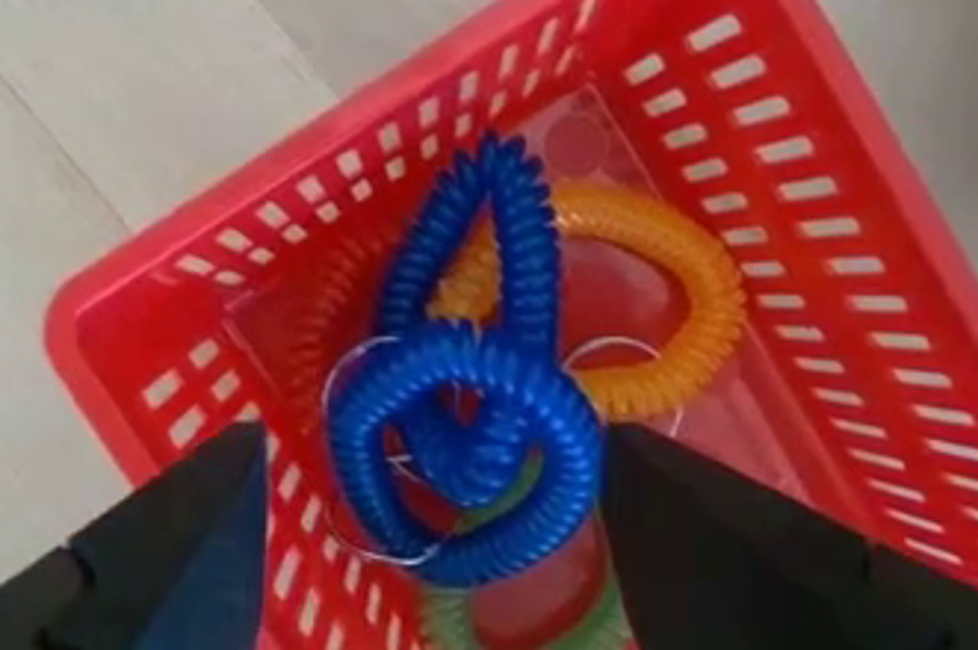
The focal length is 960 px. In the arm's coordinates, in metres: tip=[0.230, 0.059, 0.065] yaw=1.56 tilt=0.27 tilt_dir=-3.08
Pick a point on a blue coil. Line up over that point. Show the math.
Blue coil: at (468, 415)
Where the gripper would land: (428, 397)
Offset right in the picture ≈ 0.007 m
Offset up in the picture ≈ -0.005 m
Picture right, in the arm's axes = (cos(yaw), sin(yaw)) = (cos(1.56), sin(1.56)) = (0.011, 1.000)
Picture up, in the arm's axes = (-sin(yaw), cos(yaw)) = (-1.000, 0.011)
Move = offset right · picture right + offset up · picture up = 0.007 · (0.011, 1.000) + (-0.005) · (-1.000, 0.011) = (0.005, 0.007) m
New position = tip + move = (0.230, 0.059) + (0.005, 0.007) = (0.235, 0.066) m
Distance to move = √(0.005² + 0.007²) = 0.009 m
Lined up before the move (within 0.02 m)? 0.009 < 0.02, so yes
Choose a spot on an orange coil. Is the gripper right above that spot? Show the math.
Orange coil: at (672, 308)
Where the gripper would land: (428, 397)
Offset right in the picture ≈ 0.048 m
Offset up in the picture ≈ 0.011 m
Picture right, in the arm's axes = (cos(yaw), sin(yaw)) = (cos(1.56), sin(1.56)) = (0.011, 1.000)
Picture up, in the arm's axes = (-sin(yaw), cos(yaw)) = (-1.000, 0.011)
Move = offset right · picture right + offset up · picture up = 0.048 · (0.011, 1.000) + 0.011 · (-1.000, 0.011) = (-0.010, 0.048) m
New position = tip + move = (0.230, 0.059) + (-0.010, 0.048) = (0.220, 0.107) m
Distance to move = √((-0.010)² + 0.048²) = 0.049 m
Lined up (within 0.02 m)? 0.049 ≥ 0.02, so no
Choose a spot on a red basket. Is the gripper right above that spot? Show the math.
Red basket: at (834, 220)
Where the gripper would land: (428, 397)
Offset right in the picture ≈ 0.062 m
Offset up in the picture ≈ 0.028 m
Picture right, in the arm's axes = (cos(yaw), sin(yaw)) = (cos(1.56), sin(1.56)) = (0.011, 1.000)
Picture up, in the arm's axes = (-sin(yaw), cos(yaw)) = (-1.000, 0.011)
Move = offset right · picture right + offset up · picture up = 0.062 · (0.011, 1.000) + 0.028 · (-1.000, 0.011) = (-0.027, 0.062) m
New position = tip + move = (0.230, 0.059) + (-0.027, 0.062) = (0.203, 0.121) m
Distance to move = √((-0.027)² + 0.062²) = 0.068 m
Lined up (within 0.02 m)? 0.068 ≥ 0.02, so no
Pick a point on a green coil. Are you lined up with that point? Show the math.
Green coil: at (524, 633)
Where the gripper would land: (428, 397)
Offset right in the picture ≈ 0.021 m
Offset up in the picture ≈ -0.053 m
Picture right, in the arm's axes = (cos(yaw), sin(yaw)) = (cos(1.56), sin(1.56)) = (0.011, 1.000)
Picture up, in the arm's axes = (-sin(yaw), cos(yaw)) = (-1.000, 0.011)
Move = offset right · picture right + offset up · picture up = 0.021 · (0.011, 1.000) + (-0.053) · (-1.000, 0.011) = (0.053, 0.020) m
New position = tip + move = (0.230, 0.059) + (0.053, 0.020) = (0.283, 0.079) m
Distance to move = √(0.053² + 0.020²) = 0.057 m
Lined up (within 0.02 m)? 0.057 ≥ 0.02, so no
